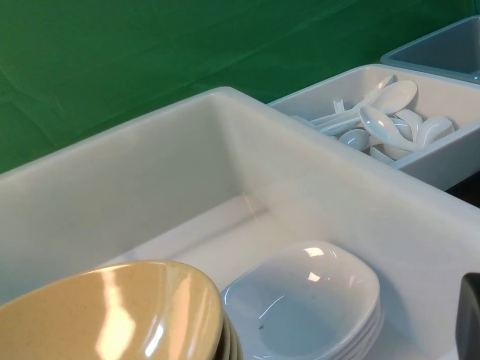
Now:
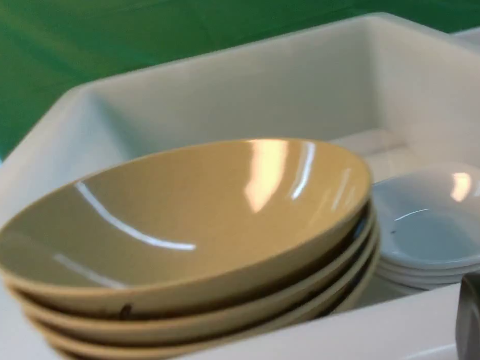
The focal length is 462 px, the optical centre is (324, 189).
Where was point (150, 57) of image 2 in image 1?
out of view
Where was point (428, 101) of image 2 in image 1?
[279, 174]
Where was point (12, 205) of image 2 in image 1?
out of view
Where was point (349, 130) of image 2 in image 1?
[214, 201]
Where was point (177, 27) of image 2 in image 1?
[5, 133]
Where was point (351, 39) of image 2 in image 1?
[197, 118]
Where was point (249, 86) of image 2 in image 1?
[97, 182]
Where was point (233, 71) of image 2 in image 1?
[76, 172]
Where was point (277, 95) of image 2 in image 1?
[130, 185]
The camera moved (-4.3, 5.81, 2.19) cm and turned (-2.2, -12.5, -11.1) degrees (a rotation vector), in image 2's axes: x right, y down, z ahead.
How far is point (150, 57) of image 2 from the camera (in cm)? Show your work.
In image 1: out of view, so can't triangulate
Depth by eye ~ 59.5 cm
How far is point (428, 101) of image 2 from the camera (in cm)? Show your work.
In image 1: (279, 174)
Lens distortion: small
Corrected for the turn = (279, 174) rotated by (2.2, 12.5, 11.1) degrees = (385, 158)
Disparity in y = 158 - 101 = 57 px
Pixels from centre = 158 - 189 = -31 px
Depth = (focal length * move down - pixels from centre * move ahead) / disparity = (462 * 5.81 - (-31) * 2.19) / 57 = (2684.22 - (-67.89)) / 57 = 2752.11 / 57 = 48.3 cm
